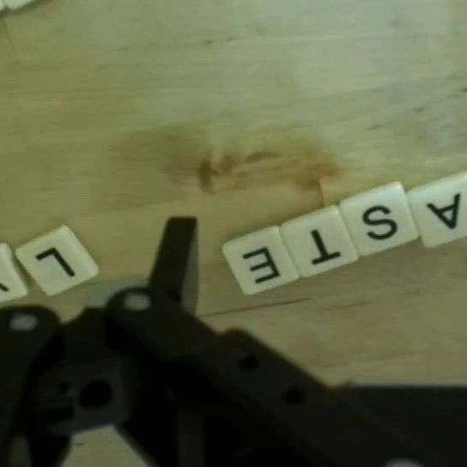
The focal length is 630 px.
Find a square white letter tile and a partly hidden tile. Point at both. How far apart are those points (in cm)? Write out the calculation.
Square white letter tile: pixel (374, 209), depth ≈ 18.2 cm
Partly hidden tile: pixel (447, 207), depth ≈ 18.0 cm
Gap in the image plane ≈ 2.0 cm
Depth gap = 18.2 - 18.0 = 0.2 cm
Straight-line distance = sqrt(gap in the image plane^2 + depth gap^2) = sqrt(2.0^2 + 0.2^2) = 2.0 cm
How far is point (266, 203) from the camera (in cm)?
18.6
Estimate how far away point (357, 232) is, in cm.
18.5
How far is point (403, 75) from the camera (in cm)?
16.7
